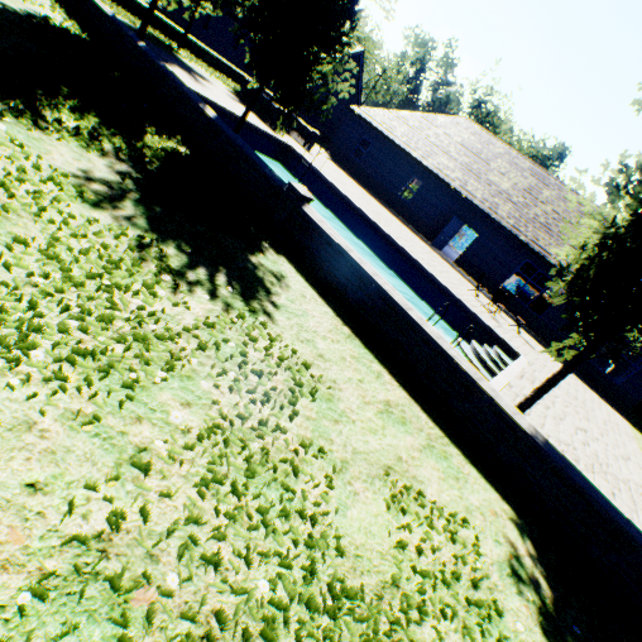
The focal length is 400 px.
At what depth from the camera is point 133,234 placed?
476 cm

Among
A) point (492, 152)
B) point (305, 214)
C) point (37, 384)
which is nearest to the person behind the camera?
point (37, 384)

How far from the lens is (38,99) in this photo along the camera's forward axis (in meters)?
5.96

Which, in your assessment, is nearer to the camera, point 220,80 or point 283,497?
point 283,497

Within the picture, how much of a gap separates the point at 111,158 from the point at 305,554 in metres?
5.98

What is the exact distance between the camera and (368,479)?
4072mm

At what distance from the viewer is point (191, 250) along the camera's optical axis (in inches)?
211

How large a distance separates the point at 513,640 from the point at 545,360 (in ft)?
54.6

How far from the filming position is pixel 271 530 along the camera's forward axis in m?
2.85

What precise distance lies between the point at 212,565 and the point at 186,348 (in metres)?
1.94

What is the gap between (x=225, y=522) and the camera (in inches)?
108

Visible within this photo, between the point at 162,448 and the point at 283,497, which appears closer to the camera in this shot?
the point at 162,448

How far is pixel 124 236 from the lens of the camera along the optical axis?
4602mm

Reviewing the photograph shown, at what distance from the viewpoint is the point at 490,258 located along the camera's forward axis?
24.8 meters

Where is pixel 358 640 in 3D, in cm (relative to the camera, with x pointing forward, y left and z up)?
(262, -23, -204)

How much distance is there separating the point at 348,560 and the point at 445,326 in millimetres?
14236

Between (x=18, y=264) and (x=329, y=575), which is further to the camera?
(x=18, y=264)

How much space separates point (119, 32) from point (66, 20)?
1.42 m

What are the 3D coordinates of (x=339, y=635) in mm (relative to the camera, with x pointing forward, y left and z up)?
(2640, -114, -2030)

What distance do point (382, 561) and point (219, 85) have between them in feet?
78.1

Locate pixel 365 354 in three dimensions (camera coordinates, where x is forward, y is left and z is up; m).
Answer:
(6.39, -0.70, -0.52)

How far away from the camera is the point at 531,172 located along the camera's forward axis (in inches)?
1077

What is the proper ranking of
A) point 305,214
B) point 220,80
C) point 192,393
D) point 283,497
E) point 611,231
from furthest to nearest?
point 220,80, point 305,214, point 611,231, point 192,393, point 283,497
